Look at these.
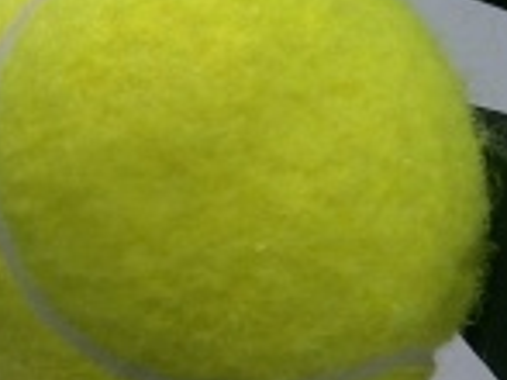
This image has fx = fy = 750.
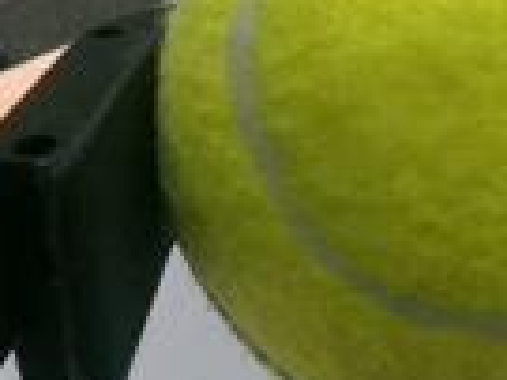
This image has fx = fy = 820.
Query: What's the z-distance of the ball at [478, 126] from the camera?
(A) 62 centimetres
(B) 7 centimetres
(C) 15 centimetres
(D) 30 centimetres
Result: (B) 7 centimetres
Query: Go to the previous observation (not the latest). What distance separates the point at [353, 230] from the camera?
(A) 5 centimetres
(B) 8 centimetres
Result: (B) 8 centimetres
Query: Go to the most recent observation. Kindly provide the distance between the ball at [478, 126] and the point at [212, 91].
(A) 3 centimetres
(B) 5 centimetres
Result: (A) 3 centimetres
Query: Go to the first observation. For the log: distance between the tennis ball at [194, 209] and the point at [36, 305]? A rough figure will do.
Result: 2 centimetres.
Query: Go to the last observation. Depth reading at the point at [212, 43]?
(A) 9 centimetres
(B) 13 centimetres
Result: (A) 9 centimetres
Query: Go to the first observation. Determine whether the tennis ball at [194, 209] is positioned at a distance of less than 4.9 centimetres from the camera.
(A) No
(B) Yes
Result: (A) No
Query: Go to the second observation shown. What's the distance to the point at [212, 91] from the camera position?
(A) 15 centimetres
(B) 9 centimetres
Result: (B) 9 centimetres
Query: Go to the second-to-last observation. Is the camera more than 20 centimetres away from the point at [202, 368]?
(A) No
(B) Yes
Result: (A) No
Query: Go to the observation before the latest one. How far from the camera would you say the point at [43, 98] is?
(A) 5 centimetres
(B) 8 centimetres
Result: (B) 8 centimetres
